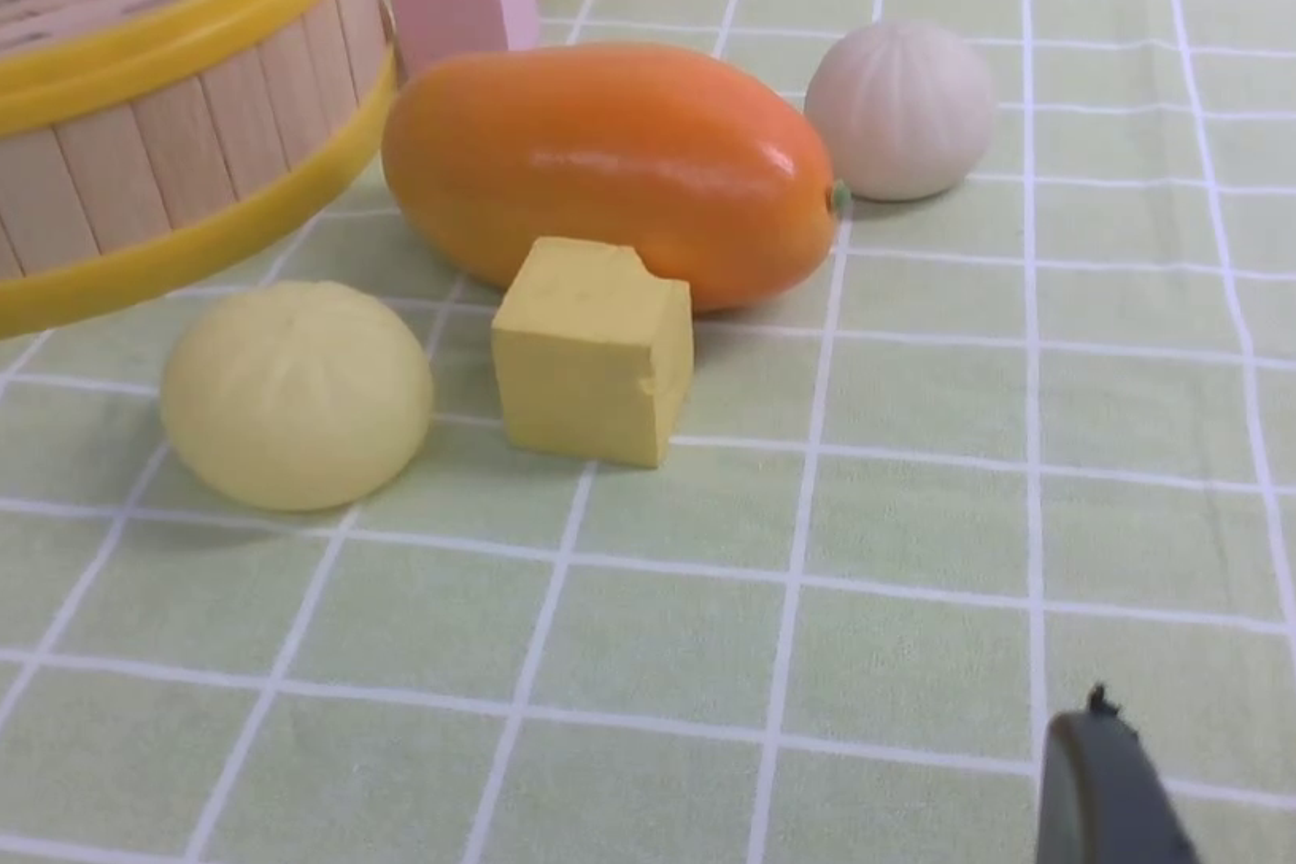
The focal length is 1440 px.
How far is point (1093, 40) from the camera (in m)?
0.440
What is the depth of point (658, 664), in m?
0.271
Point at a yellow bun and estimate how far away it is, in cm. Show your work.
Pixel: (296, 391)
Edge pixels: (159, 397), (434, 397)
Apparent size = 434 - 159 = 275 px
Real size ≈ 5.5 cm
Depth = focal length * real size / apparent size = 1440 * 5.5 / 275 = 28.8 cm
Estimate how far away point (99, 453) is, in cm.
32.2
